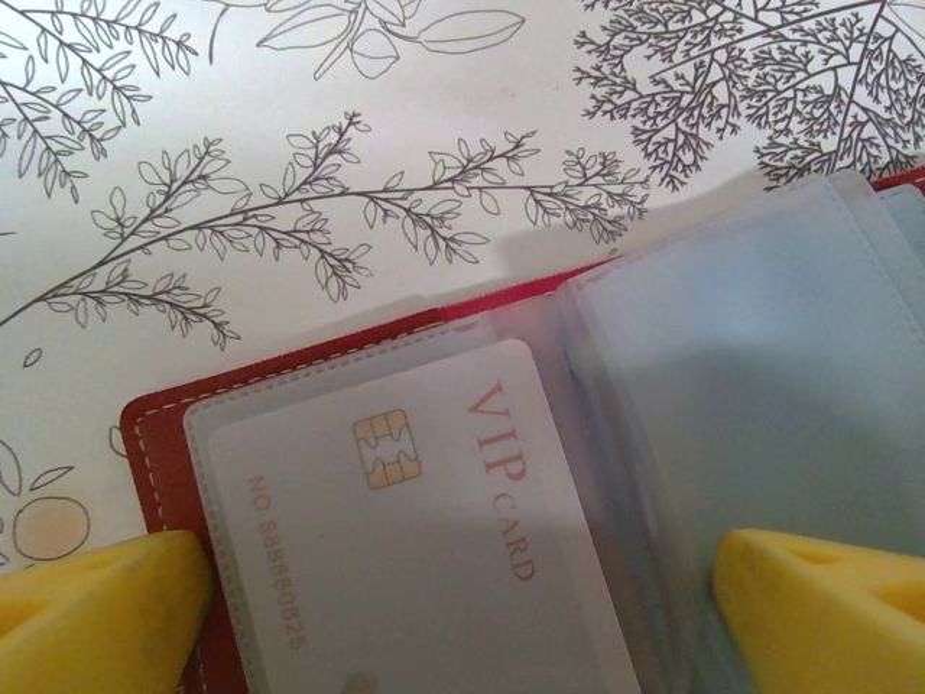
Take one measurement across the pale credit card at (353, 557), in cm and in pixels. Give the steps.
Real size ≈ 5.8 cm
Edge pixels: (225, 590), (578, 500)
Apparent size = √((578 − 225)² + (590 − 500)²) = 364 px
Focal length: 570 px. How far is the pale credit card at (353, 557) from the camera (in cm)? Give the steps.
Distance from the camera = focal length × real size / apparent size = 570 × 5.8 / 364 = 9.1 cm
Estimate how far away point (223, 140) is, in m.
0.10
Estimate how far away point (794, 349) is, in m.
0.09
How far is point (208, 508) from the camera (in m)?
0.09
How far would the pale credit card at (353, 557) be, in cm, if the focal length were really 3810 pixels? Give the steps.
Distance from the camera = focal length × real size / apparent size = 3810 × 5.8 / 364 = 60.7 cm
